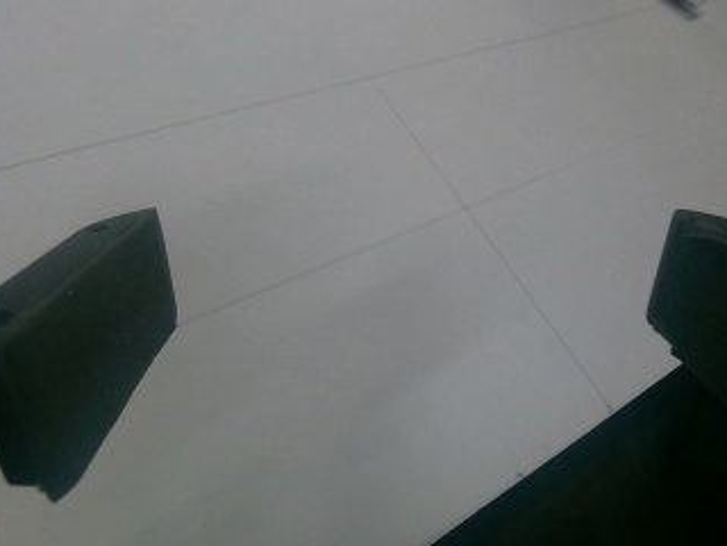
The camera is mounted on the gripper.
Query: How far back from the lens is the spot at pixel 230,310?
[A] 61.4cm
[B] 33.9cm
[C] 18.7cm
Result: [C]
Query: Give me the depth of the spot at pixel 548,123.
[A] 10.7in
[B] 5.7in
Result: [A]
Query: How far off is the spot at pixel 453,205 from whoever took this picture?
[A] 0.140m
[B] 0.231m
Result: [B]
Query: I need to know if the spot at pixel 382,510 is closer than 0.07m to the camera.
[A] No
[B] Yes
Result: [A]
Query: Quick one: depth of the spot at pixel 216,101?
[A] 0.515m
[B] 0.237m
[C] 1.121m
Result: [B]
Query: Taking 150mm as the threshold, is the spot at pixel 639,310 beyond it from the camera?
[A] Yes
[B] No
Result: [A]
